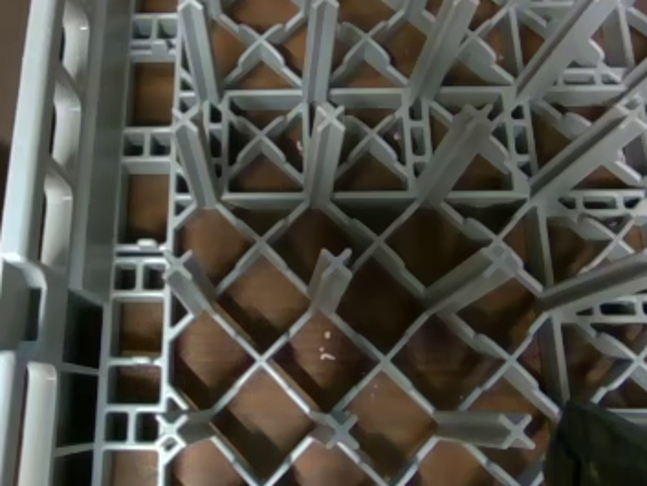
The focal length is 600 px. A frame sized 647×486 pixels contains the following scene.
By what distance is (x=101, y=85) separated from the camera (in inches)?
10.26

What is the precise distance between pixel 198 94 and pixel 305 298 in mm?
112

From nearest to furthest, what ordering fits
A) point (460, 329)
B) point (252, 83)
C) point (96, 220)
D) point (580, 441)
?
point (580, 441)
point (96, 220)
point (460, 329)
point (252, 83)

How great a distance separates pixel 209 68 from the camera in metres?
0.263

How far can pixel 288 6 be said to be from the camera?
32.0 centimetres

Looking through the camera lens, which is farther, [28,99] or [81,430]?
[81,430]

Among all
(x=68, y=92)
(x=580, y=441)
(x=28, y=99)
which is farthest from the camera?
(x=68, y=92)

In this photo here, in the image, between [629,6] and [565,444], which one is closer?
[565,444]

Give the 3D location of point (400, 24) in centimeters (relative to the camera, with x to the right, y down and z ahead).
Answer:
(4.0, -11.6, 32.3)

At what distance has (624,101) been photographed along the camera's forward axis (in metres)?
0.309

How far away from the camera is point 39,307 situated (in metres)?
0.200

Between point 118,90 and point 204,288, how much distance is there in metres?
0.120

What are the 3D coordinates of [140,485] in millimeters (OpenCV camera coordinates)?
(-81, 107, 256)

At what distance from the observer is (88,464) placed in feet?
0.802

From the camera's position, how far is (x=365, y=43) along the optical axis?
0.994 feet

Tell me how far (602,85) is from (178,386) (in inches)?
9.92

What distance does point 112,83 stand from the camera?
27.4 centimetres

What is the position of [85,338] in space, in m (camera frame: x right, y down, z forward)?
(-0.103, 0.041, 0.246)

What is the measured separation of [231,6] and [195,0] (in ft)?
0.345

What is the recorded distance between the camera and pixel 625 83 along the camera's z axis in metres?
0.309

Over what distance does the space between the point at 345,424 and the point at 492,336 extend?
0.080 m

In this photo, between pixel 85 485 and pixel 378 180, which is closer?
pixel 85 485

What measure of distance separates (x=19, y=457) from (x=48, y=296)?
0.056 meters
